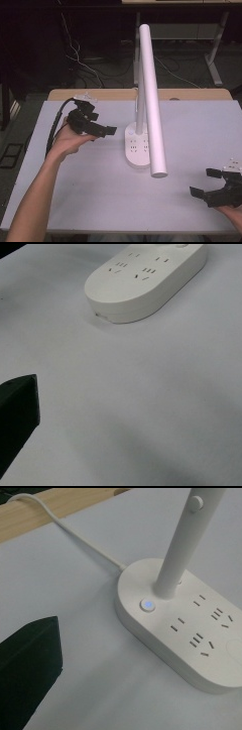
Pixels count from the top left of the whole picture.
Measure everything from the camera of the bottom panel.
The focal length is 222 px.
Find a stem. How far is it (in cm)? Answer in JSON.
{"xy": [182, 544], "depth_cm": 17.8}
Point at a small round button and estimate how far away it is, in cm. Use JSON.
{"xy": [147, 606], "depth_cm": 22.7}
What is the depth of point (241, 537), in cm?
37.8
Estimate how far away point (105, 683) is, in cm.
21.2
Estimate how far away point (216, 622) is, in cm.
23.6
